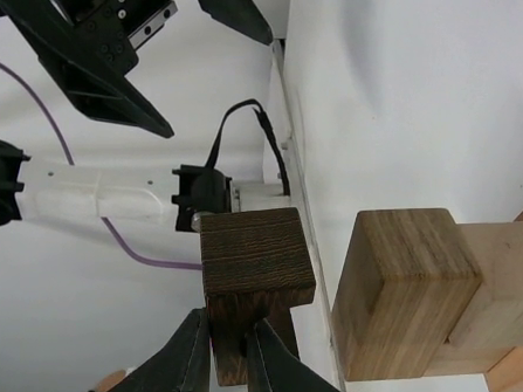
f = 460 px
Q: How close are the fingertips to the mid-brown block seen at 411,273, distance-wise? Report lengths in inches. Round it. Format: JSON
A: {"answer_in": 2}
